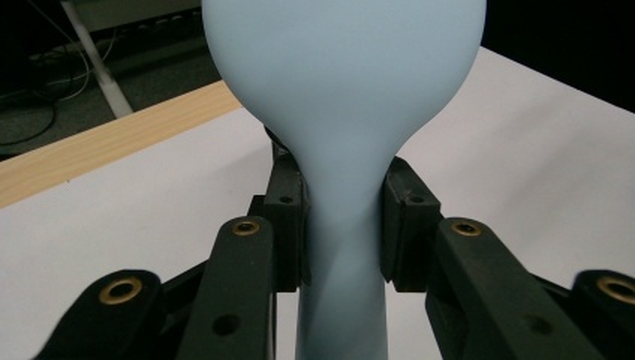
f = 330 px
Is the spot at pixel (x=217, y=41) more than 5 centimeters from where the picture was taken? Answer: yes
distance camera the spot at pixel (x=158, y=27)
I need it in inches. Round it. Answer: roughly 74 inches
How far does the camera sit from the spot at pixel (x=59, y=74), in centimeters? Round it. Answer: roughly 154 centimeters
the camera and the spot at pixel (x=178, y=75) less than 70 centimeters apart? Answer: no
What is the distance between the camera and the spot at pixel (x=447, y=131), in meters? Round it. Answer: roughly 0.39 meters
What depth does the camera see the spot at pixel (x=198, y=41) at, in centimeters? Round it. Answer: roughly 179 centimeters
